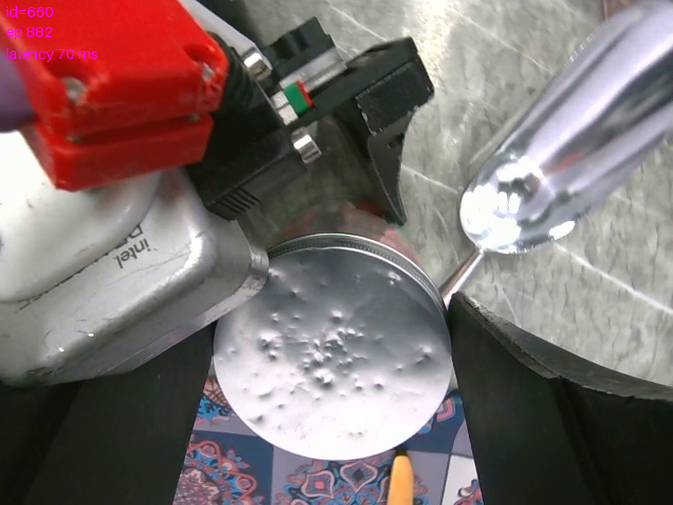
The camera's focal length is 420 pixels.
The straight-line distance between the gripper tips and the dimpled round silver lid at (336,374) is 2.6 cm.
